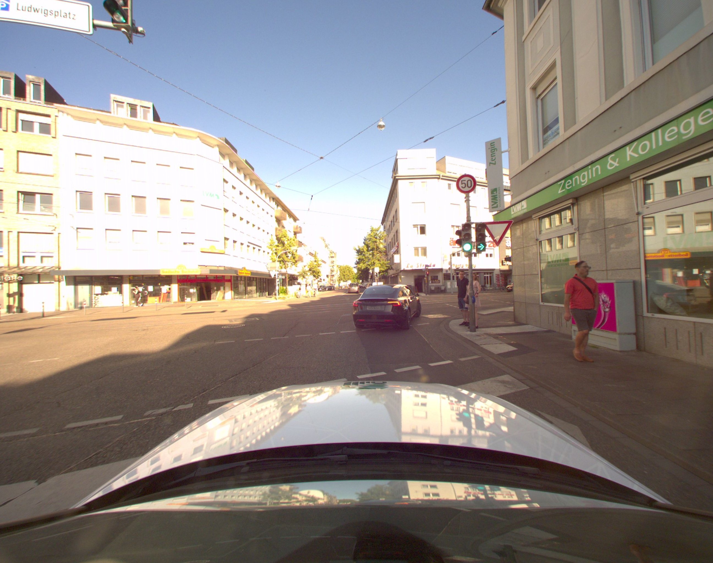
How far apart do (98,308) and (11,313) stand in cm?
510

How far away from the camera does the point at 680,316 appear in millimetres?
4287

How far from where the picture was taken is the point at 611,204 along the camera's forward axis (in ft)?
17.8

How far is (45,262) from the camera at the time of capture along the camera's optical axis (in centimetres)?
2156

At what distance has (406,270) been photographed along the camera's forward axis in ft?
120

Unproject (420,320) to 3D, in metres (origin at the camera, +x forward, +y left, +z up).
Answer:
(10.12, -2.23, -1.52)

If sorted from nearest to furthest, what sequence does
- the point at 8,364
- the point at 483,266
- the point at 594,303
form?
the point at 594,303, the point at 8,364, the point at 483,266

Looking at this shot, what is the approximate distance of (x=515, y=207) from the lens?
7.90 m

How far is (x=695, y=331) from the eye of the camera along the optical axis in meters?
4.11

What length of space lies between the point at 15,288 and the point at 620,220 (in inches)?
1388

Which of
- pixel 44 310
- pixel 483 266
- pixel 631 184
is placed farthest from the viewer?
pixel 483 266

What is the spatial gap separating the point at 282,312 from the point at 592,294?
42.8 ft

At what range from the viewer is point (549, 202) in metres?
6.74

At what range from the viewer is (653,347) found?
4.72 metres

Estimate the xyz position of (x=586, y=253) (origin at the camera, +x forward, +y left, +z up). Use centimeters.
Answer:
(606, -512, 59)

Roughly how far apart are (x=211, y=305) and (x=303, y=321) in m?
16.8

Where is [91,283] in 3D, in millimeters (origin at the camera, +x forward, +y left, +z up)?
(22283, 22528, -273)

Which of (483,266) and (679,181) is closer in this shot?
(679,181)

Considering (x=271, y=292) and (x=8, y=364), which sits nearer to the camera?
(x=8, y=364)

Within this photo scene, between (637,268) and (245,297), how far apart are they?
33712 mm

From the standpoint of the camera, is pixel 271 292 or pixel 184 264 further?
pixel 271 292

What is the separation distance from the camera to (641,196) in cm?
484

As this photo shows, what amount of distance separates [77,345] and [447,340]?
9.54 meters
